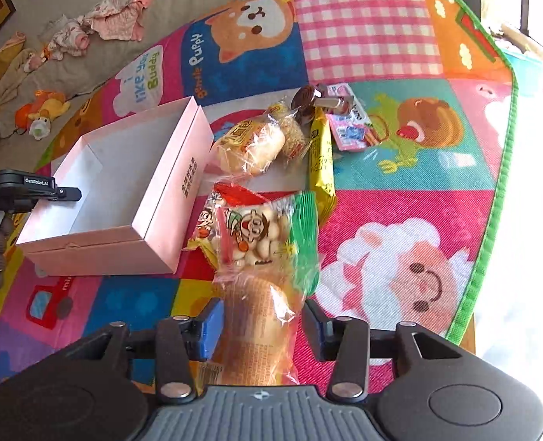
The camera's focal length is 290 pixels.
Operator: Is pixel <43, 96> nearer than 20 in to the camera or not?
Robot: no
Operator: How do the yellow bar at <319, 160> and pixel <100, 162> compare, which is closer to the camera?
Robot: the yellow bar at <319, 160>
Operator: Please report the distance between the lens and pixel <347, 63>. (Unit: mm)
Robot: 352 mm
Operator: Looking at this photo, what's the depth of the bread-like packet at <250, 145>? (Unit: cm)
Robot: 26.0 cm
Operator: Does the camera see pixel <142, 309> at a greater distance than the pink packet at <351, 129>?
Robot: no
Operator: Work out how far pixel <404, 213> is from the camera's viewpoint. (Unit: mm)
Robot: 231 mm
